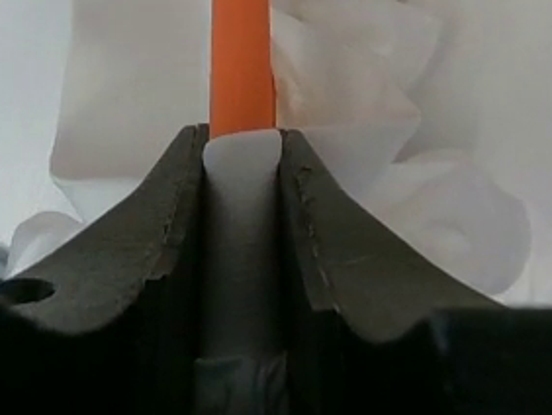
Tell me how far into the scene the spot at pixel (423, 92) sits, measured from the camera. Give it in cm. About 44 centimeters from the camera.
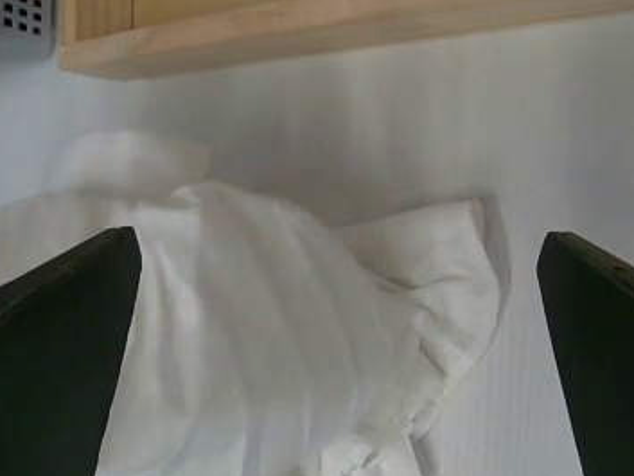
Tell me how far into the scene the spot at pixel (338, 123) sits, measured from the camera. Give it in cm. About 37 centimeters from the camera.
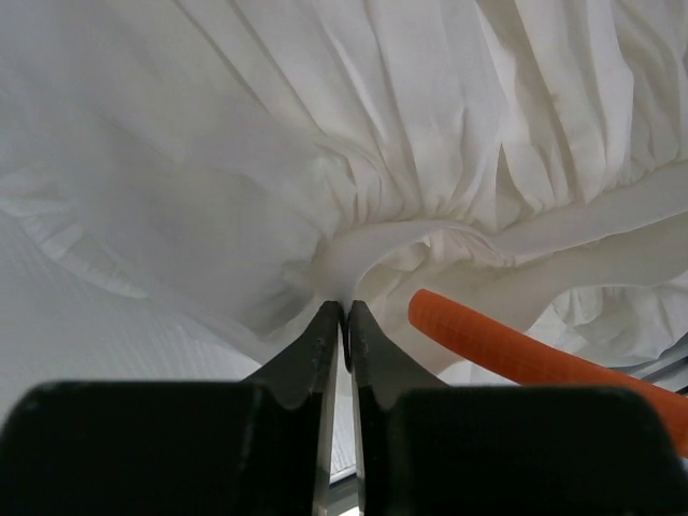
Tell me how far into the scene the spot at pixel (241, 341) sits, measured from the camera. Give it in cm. About 17 centimeters from the camera.
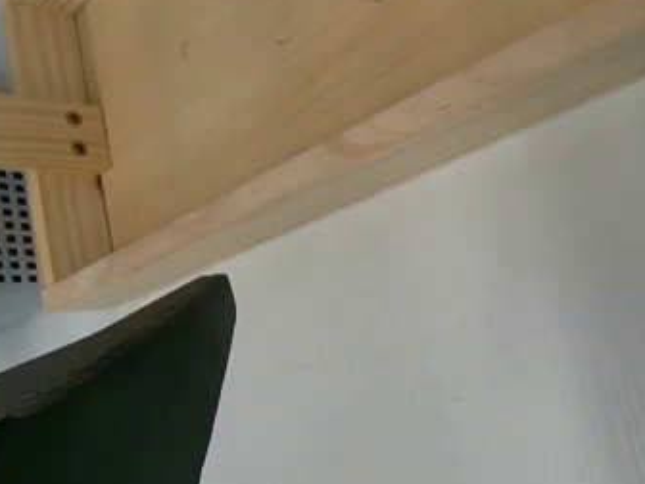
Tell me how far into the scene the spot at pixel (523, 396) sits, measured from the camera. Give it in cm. About 32 centimeters from the camera.
